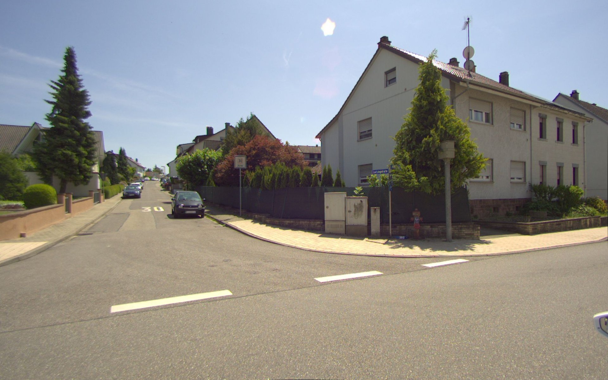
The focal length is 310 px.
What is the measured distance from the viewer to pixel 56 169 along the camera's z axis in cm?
2515

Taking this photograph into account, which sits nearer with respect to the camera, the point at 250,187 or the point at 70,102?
the point at 250,187

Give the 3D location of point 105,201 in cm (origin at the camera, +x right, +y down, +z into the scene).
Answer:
(-1803, 76, 2798)

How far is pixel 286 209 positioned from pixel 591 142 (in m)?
34.4

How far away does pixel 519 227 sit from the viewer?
1333 cm

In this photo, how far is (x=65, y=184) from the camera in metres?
28.2

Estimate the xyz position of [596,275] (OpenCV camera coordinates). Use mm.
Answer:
(5703, 1571, 6137)

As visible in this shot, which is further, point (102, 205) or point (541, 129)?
point (102, 205)

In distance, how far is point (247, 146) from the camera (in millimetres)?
19664

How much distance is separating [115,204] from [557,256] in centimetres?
2834

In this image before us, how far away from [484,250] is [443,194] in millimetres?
2325

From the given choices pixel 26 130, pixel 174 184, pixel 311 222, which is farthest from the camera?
pixel 174 184

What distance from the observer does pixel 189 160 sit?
30635 mm

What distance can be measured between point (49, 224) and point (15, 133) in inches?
1881

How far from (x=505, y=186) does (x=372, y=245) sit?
13.7m

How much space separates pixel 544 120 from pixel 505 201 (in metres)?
7.19

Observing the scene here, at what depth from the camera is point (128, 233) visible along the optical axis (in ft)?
34.9

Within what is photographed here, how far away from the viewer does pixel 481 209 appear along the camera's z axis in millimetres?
17167

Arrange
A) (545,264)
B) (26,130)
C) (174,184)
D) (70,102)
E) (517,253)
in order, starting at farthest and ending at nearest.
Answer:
(174,184)
(26,130)
(70,102)
(517,253)
(545,264)

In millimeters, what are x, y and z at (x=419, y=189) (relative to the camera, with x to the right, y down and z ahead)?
(4043, -94, 11178)

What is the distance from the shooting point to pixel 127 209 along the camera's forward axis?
68.8 feet

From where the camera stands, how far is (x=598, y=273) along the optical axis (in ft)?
20.8

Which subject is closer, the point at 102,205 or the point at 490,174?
the point at 490,174
